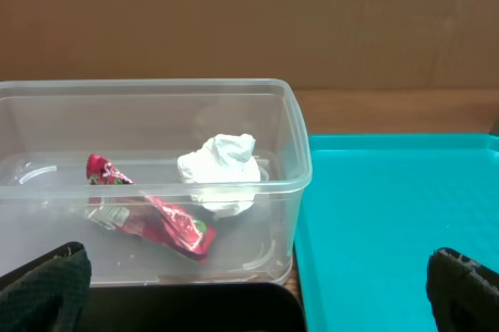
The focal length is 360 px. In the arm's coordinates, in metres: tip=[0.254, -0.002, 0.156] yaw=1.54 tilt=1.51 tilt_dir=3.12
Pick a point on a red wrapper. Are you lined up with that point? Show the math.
Red wrapper: pixel (156, 221)
Spot straight below the gripper: below the picture
Gap right in the picture ≈ -0.070 m
Gap up in the picture ≈ 0.114 m
Picture right, in the arm's axes = (cos(yaw), sin(yaw)) = (cos(1.54), sin(1.54)) = (0.031, 1.000)
Picture up, in the arm's axes = (-sin(yaw), cos(yaw)) = (-1.000, 0.031)
Move = gap right × picture right + gap up × picture up = -0.070 × (0.031, 1.000) + 0.114 × (-1.000, 0.031) = (-0.116, -0.066) m
New position = tip + move = (0.254, -0.002) + (-0.116, -0.066) = (0.138, -0.068) m
Distance to move = √((-0.116)² + (-0.066)²) = 0.133 m
Lined up (within 0.02 m)? 0.133 ≥ 0.02, so no
